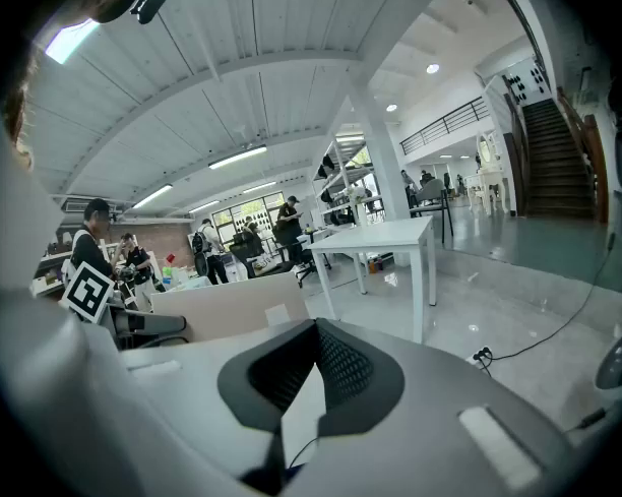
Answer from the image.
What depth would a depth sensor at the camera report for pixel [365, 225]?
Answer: 4.2 feet
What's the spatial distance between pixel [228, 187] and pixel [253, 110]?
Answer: 10.3 feet
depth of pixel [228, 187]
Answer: 14.5 feet
